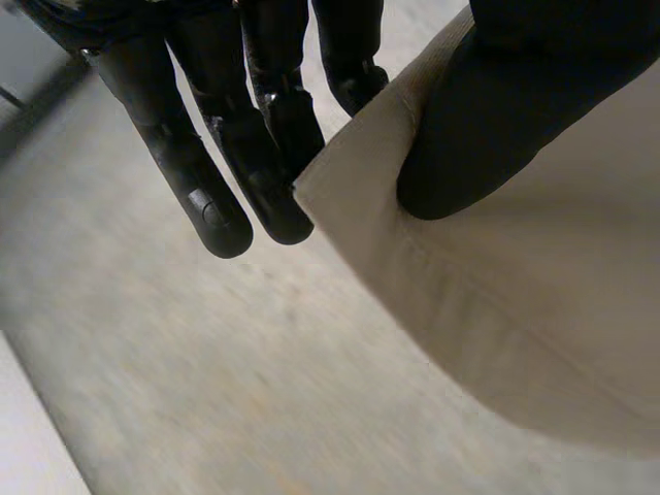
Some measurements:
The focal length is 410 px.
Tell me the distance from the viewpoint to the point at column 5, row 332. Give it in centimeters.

Roughly 78.8 cm.

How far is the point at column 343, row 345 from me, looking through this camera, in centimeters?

The camera is 57.3 cm from the point at column 343, row 345.

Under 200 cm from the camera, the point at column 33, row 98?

yes

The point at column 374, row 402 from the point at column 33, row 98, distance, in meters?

Somewhere around 1.096 m.

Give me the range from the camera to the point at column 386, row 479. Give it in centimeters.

Roughly 49.1 cm.

